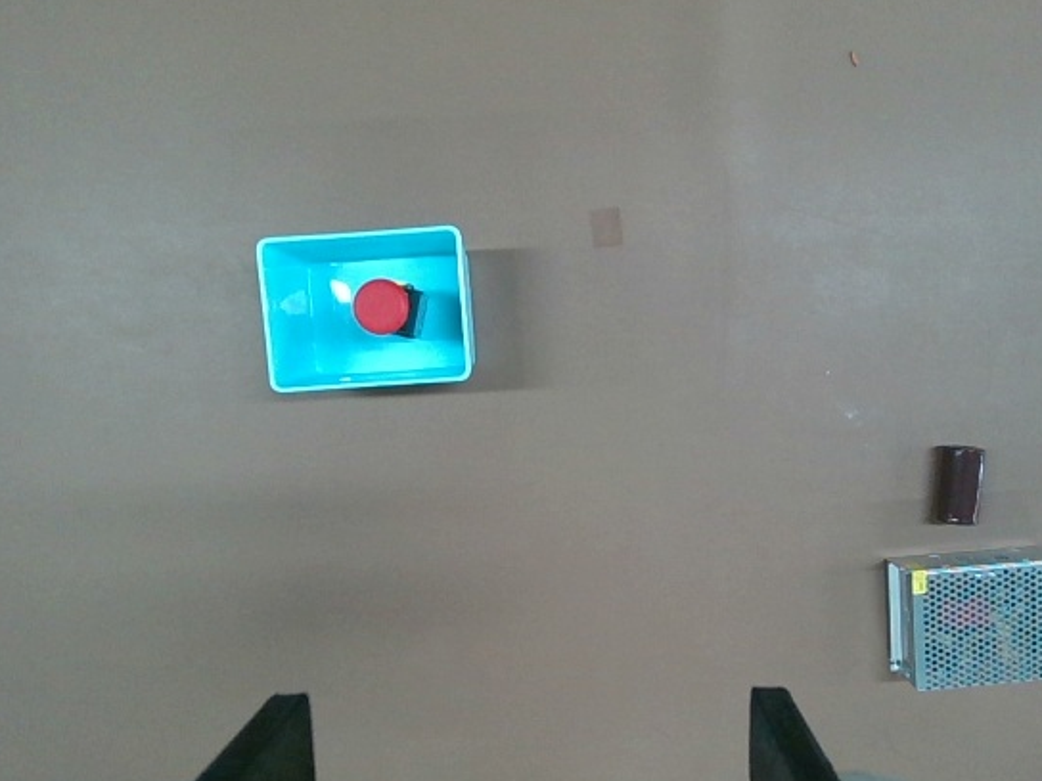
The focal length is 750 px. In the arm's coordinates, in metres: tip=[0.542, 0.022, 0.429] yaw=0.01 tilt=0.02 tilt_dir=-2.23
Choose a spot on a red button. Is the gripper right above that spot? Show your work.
Red button: at (384, 305)
Going straight down, the gripper lands at: (578, 446)
Offset right in the image ≈ -0.130 m
Offset up in the image ≈ 0.111 m
Image right, in the arm's axes = (cos(yaw), sin(yaw)) = (cos(0.01), sin(0.01)) = (1.000, 0.010)
Image up, in the arm's axes = (-sin(yaw), cos(yaw)) = (-0.010, 1.000)
Move = offset right * image right + offset up * image up = -0.130 * (1.000, 0.010) + 0.111 * (-0.010, 1.000) = (-0.131, 0.110) m
New position = tip + move = (0.542, 0.022) + (-0.131, 0.110) = (0.411, 0.132) m
Length of the move = sqrt((-0.131)^2 + 0.110^2) = 0.171 m
Lined up (within 0.02 m)? 0.171 >= 0.02, so no
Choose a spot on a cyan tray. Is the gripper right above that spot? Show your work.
Cyan tray: at (274, 316)
Going straight down, the gripper lands at: (578, 446)
Offset right in the image ≈ -0.212 m
Offset up in the image ≈ 0.106 m
Image right, in the arm's axes = (cos(yaw), sin(yaw)) = (cos(0.01), sin(0.01)) = (1.000, 0.010)
Image up, in the arm's axes = (-sin(yaw), cos(yaw)) = (-0.010, 1.000)
Move = offset right * image right + offset up * image up = -0.212 * (1.000, 0.010) + 0.106 * (-0.010, 1.000) = (-0.213, 0.104) m
New position = tip + move = (0.542, 0.022) + (-0.213, 0.104) = (0.329, 0.126) m
Length of the move = sqrt((-0.213)^2 + 0.104^2) = 0.237 m
Lined up (within 0.02 m)? 0.237 >= 0.02, so no
